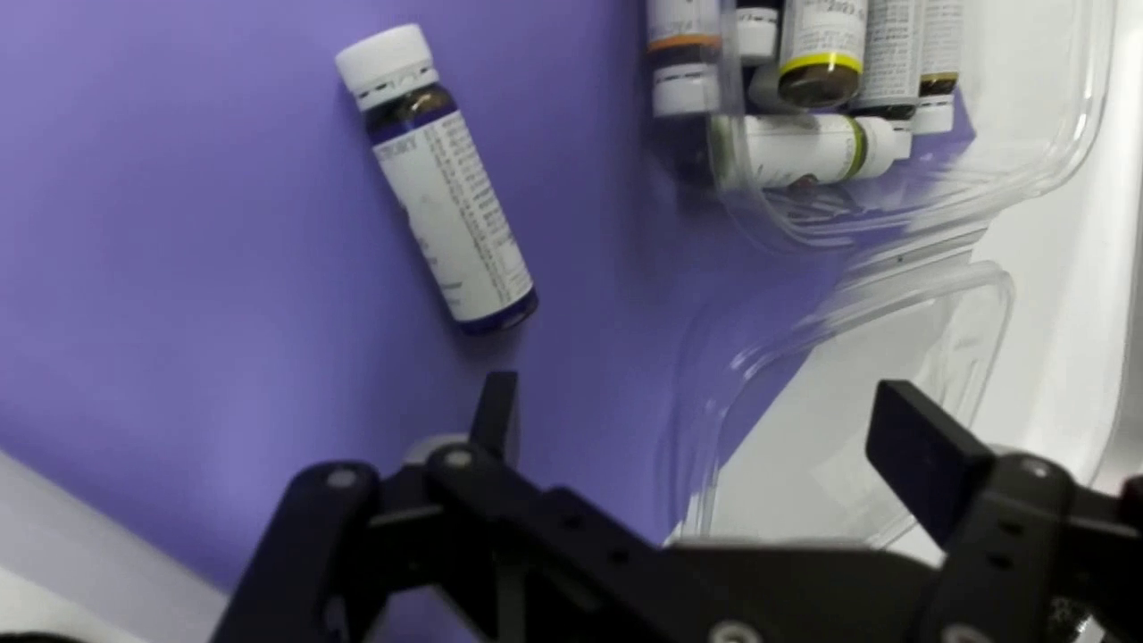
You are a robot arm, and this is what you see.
<question>Report the longest visible dimension of the loose bottle near (456,218).
[a] 4.4 centimeters [b] 2.4 centimeters [c] 7.7 centimeters</question>
<answer>[c]</answer>
<question>how wide would u say the loose bottle near (456,218) is
[a] 0.7 centimeters [b] 1.3 centimeters [c] 0.4 centimeters [d] 2.3 centimeters</question>
<answer>[d]</answer>
<question>Tell me the distance between the camera and the loose bottle near (456,218).
[a] 10.8 centimeters [b] 16.4 centimeters</question>
<answer>[b]</answer>
